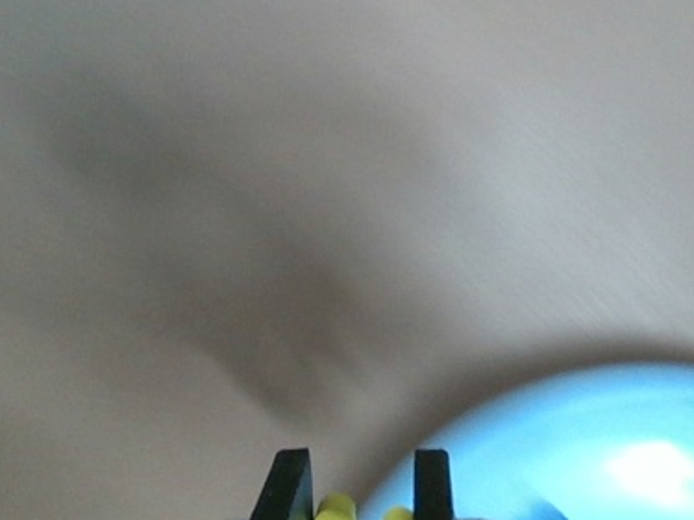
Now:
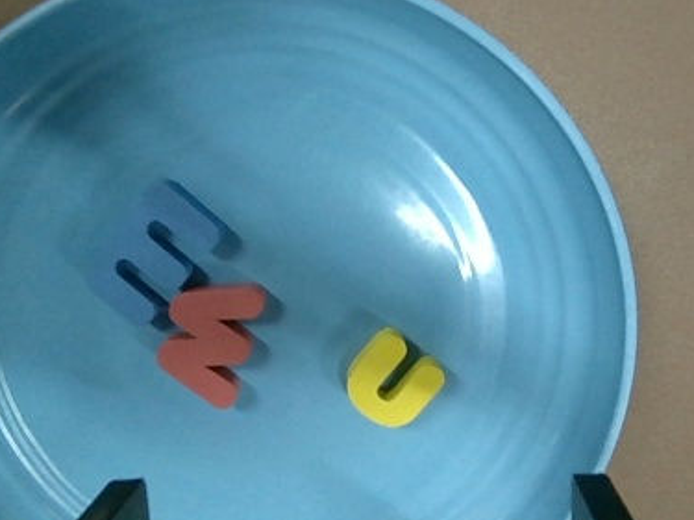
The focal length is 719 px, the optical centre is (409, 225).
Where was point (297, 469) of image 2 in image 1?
out of view
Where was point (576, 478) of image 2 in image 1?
on the gripper
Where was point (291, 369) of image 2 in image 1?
out of view
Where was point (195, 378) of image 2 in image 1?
out of view
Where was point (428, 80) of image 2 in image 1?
out of view
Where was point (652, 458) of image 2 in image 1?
out of view
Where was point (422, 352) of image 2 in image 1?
out of view
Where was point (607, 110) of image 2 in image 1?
out of view
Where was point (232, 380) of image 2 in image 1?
out of view
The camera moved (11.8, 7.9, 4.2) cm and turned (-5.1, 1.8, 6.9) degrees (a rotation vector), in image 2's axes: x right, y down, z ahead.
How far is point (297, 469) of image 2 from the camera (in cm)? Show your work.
Match in image 1: out of view, so can't triangulate
Depth by eye: about 20.8 cm
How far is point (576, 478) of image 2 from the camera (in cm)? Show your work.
Match in image 1: it moves with the camera, so can't triangulate
Depth by eye: about 14.4 cm
